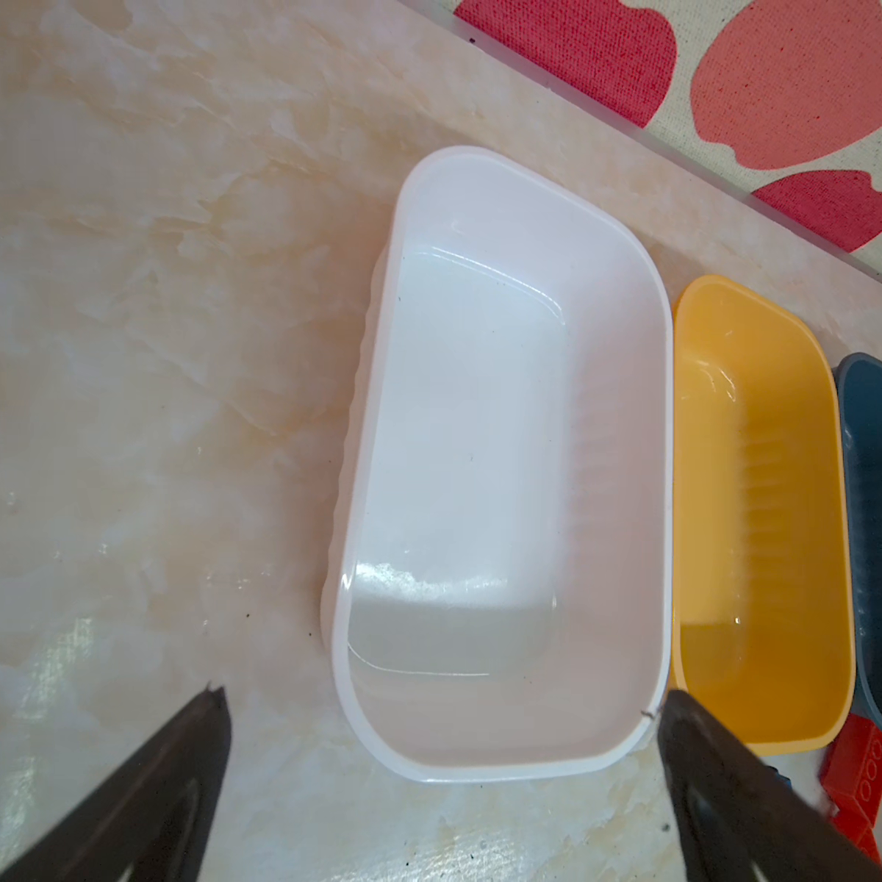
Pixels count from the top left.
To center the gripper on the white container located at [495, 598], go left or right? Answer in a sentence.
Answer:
It's right for the white container.
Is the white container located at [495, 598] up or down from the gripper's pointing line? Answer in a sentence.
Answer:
Shift down.
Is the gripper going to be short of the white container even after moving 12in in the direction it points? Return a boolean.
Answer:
false
